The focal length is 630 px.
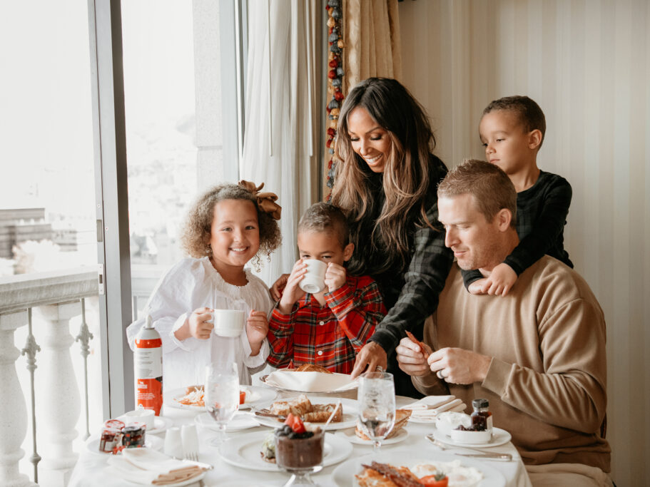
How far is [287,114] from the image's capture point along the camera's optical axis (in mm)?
2687

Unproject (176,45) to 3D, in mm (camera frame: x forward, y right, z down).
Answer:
(3532, -829, -1108)

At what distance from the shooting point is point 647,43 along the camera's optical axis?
120 inches

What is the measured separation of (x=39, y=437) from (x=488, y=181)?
2193 millimetres

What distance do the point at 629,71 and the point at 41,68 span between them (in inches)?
106

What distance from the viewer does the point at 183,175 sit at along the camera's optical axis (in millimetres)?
4100

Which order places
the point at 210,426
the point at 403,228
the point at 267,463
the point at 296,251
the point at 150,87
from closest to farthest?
the point at 267,463 → the point at 210,426 → the point at 403,228 → the point at 296,251 → the point at 150,87

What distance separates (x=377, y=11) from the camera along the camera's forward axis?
316 centimetres

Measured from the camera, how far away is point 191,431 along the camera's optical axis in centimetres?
132

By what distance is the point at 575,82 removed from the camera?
10.4 ft

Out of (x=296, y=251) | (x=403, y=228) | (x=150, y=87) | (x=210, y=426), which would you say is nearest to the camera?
(x=210, y=426)

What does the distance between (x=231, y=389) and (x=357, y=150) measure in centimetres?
116

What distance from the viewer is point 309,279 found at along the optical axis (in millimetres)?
2011

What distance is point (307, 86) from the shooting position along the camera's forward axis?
2.79m

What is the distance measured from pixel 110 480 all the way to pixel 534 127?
2.01m

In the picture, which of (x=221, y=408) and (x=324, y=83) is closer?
(x=221, y=408)

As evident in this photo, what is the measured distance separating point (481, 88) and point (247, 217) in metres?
1.78

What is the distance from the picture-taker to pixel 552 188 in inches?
93.3

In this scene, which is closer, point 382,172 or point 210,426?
point 210,426

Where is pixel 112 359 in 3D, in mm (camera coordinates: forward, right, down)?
(2394, -804, 440)

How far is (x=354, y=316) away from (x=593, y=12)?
2.13 m

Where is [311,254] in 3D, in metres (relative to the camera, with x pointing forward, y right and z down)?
(2.19, -0.05, 0.04)

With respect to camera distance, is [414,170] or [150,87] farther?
[150,87]
